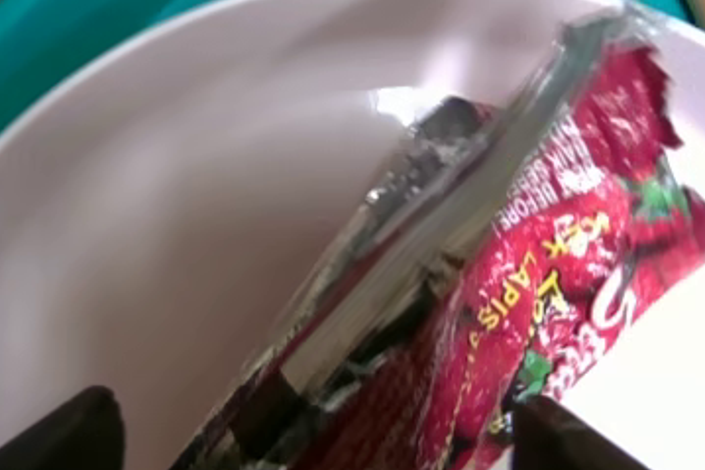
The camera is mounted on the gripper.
Let me know the depth of the red-and-brown snack wrapper seen at x=450, y=327.
Options: 84 mm | 144 mm
Answer:
84 mm
How should the TCP move, along its own three axes, to reach the plate seen at x=124, y=238?
Options: right by 33 mm, up by 16 mm, forward by 26 mm | left by 33 mm, up by 16 mm, forward by 26 mm
Answer:
left by 33 mm, up by 16 mm, forward by 26 mm
sideways + vertical offset from gripper axis to the red-and-brown snack wrapper seen at x=450, y=327
Answer in millimetres. A rough figure will do.
Answer:
right by 18 mm, up by 20 mm
